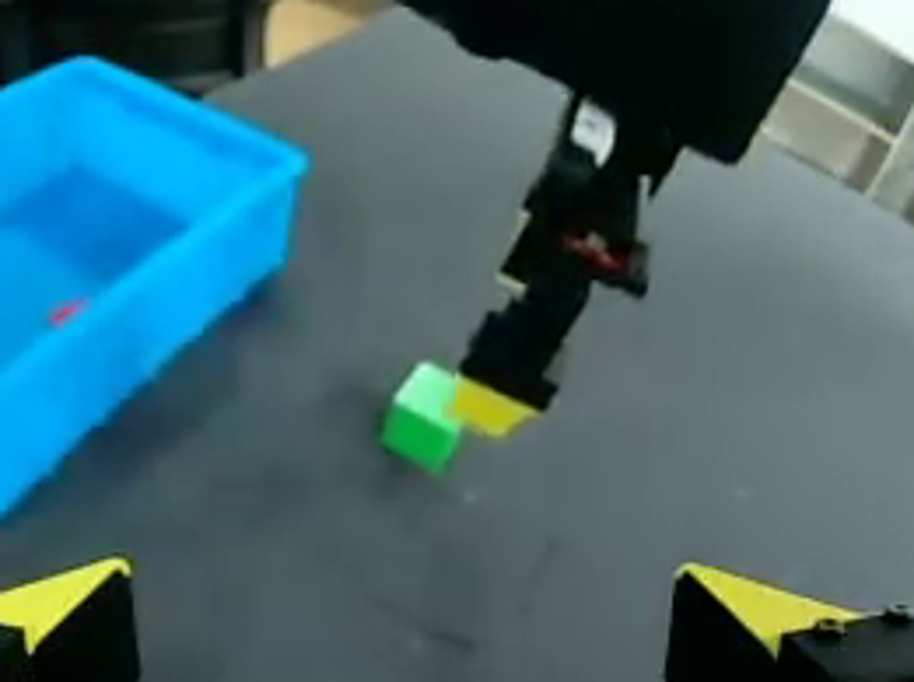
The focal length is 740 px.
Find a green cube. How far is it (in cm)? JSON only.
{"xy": [421, 428], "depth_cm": 31.6}
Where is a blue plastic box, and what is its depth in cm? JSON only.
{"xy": [8, 267], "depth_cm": 35.2}
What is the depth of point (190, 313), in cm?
33.3
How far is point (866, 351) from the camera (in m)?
0.492
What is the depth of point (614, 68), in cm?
17.6
